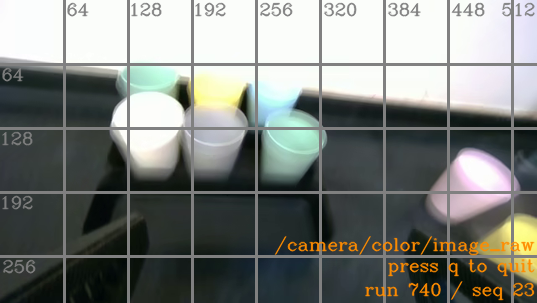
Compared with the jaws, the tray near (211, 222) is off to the left.
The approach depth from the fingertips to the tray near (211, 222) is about 18 centimeters.
